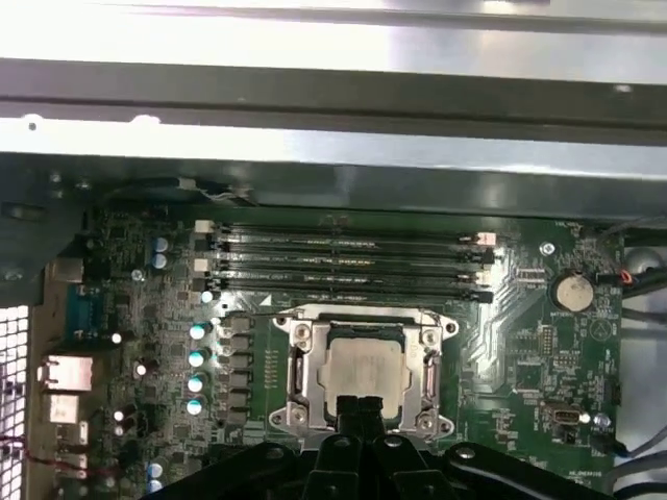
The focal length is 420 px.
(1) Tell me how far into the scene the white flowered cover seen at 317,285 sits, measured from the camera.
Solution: not found
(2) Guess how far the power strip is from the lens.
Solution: not in view
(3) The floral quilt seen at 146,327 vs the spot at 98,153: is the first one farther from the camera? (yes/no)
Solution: no floral quilt in this image
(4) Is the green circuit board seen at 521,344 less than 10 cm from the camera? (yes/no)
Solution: no
